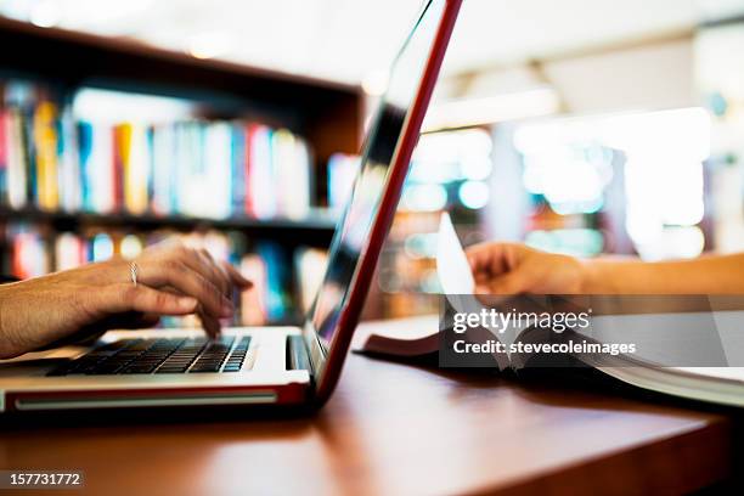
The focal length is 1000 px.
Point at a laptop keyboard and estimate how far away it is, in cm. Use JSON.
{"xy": [159, 358], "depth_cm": 56.5}
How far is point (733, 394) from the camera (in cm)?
47.8
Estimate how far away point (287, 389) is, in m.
0.488
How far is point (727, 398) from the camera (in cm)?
47.9
